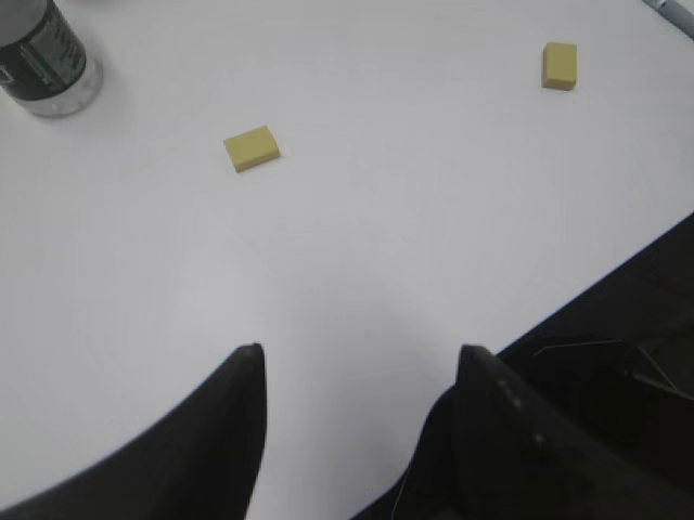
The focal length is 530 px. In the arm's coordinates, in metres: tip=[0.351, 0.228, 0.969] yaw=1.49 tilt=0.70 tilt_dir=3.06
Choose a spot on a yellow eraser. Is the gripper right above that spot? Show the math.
Yellow eraser: at (252, 148)
Where the gripper would land: (349, 407)
Offset right in the image: about -0.066 m
Offset up in the image: about 0.164 m
Image right, in the arm's axes = (cos(yaw), sin(yaw)) = (cos(1.49), sin(1.49)) = (0.081, 0.997)
Image up, in the arm's axes = (-sin(yaw), cos(yaw)) = (-0.997, 0.081)
Move = offset right * image right + offset up * image up = -0.066 * (0.081, 0.997) + 0.164 * (-0.997, 0.081) = (-0.169, -0.053) m
New position = tip + move = (0.351, 0.228) + (-0.169, -0.053) = (0.182, 0.175) m
Distance to move = sqrt((-0.169)^2 + (-0.053)^2) = 0.177 m
Lined up (within 0.02 m)? 0.177 >= 0.02, so no
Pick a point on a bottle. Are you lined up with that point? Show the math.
Bottle: at (49, 73)
Where the gripper would land: (349, 407)
Offset right in the image: about -0.188 m
Offset up in the image: about 0.196 m
Image right, in the arm's axes = (cos(yaw), sin(yaw)) = (cos(1.49), sin(1.49)) = (0.081, 0.997)
Image up, in the arm's axes = (-sin(yaw), cos(yaw)) = (-0.997, 0.081)
Move = offset right * image right + offset up * image up = -0.188 * (0.081, 0.997) + 0.196 * (-0.997, 0.081) = (-0.211, -0.172) m
New position = tip + move = (0.351, 0.228) + (-0.211, -0.172) = (0.140, 0.056) m
Distance to move = sqrt((-0.211)^2 + (-0.172)^2) = 0.272 m
Lined up (within 0.02 m)? 0.272 >= 0.02, so no
